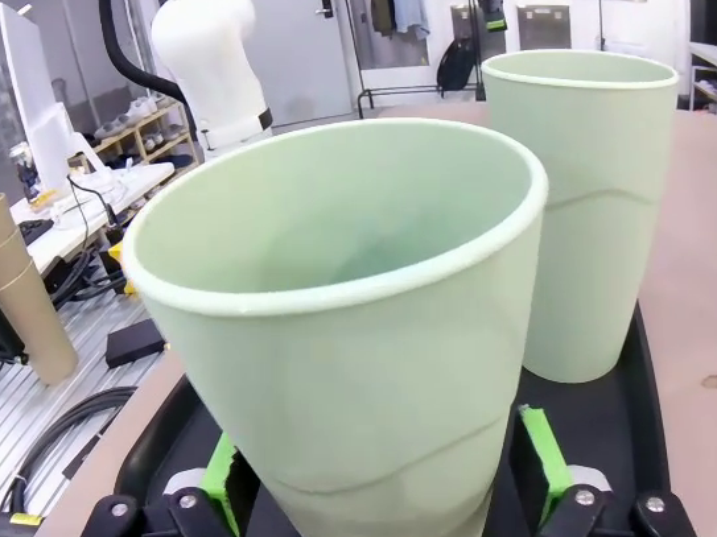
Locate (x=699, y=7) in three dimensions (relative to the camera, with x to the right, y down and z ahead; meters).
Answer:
(2.721, -2.177, 2.762)

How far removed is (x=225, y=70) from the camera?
0.59m

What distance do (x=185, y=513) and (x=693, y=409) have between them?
0.24m

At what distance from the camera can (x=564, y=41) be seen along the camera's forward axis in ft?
10.77

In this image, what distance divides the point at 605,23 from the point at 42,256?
393.0 cm

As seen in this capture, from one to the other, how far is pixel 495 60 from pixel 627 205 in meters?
0.09

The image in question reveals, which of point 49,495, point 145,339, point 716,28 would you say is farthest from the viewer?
point 716,28

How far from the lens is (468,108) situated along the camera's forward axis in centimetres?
70.8

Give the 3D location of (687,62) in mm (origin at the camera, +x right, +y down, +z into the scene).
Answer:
(2631, -1713, 2983)

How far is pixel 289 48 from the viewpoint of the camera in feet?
12.80

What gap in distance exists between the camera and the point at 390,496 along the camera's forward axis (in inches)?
3.48

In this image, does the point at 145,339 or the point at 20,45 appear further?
the point at 20,45

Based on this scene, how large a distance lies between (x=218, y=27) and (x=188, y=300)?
58.2 centimetres

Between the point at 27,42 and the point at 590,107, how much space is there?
3.493 feet

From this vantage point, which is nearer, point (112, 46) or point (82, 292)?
point (112, 46)

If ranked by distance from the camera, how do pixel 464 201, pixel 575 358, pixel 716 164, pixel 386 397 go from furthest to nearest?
1. pixel 716 164
2. pixel 575 358
3. pixel 464 201
4. pixel 386 397

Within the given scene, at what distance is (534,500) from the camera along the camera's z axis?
10.6cm

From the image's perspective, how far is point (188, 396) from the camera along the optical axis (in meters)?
0.27

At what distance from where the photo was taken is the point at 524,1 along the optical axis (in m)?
3.21

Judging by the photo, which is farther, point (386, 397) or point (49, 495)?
point (49, 495)

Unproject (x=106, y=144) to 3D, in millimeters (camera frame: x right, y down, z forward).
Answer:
(-1501, -748, 2523)

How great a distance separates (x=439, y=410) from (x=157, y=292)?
1.99 inches

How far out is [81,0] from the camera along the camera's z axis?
7.993ft
